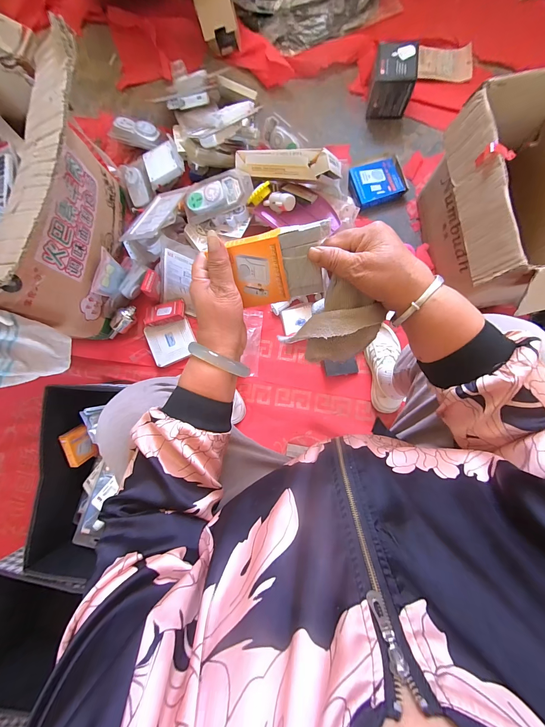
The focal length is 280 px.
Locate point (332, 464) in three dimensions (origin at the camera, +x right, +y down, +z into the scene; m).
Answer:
(0.061, 0.103, 0.289)

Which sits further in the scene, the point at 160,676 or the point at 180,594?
the point at 180,594

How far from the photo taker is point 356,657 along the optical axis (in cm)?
14.1

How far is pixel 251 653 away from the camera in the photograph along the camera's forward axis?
15.3 centimetres

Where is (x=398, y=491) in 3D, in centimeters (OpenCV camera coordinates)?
(10.3, 10.4, 22.9)

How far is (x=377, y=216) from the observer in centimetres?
87.8

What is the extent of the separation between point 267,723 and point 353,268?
1.001 ft

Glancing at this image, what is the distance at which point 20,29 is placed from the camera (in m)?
0.917

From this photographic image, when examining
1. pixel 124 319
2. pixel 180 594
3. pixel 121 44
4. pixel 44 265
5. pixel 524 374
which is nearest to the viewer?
pixel 180 594

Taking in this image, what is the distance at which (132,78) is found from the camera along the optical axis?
937 millimetres

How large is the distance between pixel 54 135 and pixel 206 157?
433mm

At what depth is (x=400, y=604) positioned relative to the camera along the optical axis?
6.40 inches

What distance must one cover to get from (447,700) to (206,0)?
1.419 metres

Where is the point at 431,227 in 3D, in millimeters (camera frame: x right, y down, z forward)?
(428, -365, 759)

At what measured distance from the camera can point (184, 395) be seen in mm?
311

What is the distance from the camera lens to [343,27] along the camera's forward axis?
908mm

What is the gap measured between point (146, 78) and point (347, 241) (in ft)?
3.840

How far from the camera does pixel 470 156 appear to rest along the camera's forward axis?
560 millimetres

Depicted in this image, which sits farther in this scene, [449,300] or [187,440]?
[187,440]

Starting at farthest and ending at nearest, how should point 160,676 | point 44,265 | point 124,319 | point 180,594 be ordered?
point 124,319
point 44,265
point 180,594
point 160,676

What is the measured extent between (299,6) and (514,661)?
1.452 meters

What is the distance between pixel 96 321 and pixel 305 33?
1.101 m

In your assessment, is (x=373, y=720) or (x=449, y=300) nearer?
(x=373, y=720)
